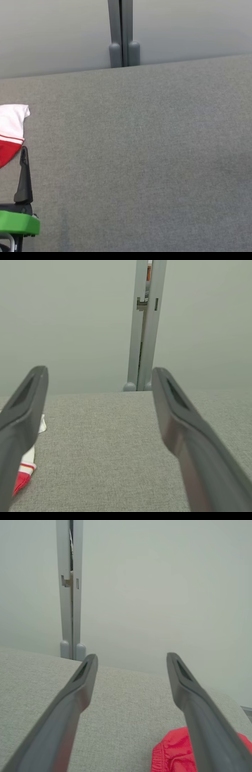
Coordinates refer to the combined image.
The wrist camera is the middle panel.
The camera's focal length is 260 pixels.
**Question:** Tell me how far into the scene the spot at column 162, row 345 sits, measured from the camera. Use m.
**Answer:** 0.78 m, roughly.

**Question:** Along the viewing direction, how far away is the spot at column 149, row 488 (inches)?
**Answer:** It's 11 in away.

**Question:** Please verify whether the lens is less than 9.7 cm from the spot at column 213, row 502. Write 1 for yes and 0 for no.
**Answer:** 1

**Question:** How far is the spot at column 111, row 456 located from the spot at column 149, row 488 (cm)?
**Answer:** Around 6 cm.

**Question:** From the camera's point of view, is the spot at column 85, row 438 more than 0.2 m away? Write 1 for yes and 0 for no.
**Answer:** 1

